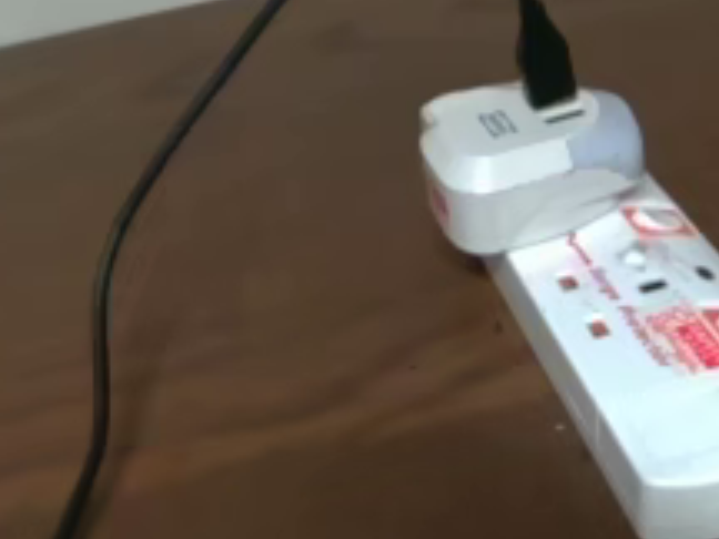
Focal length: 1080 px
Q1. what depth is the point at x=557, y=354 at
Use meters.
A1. 0.328 m.

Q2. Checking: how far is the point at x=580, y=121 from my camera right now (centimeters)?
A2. 36.5 cm.

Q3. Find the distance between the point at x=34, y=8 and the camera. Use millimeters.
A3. 589 mm.

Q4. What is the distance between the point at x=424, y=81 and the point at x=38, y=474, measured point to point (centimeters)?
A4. 25.6 cm.

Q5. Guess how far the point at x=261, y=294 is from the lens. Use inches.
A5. 15.6 in.

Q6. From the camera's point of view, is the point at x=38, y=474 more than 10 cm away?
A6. Yes.

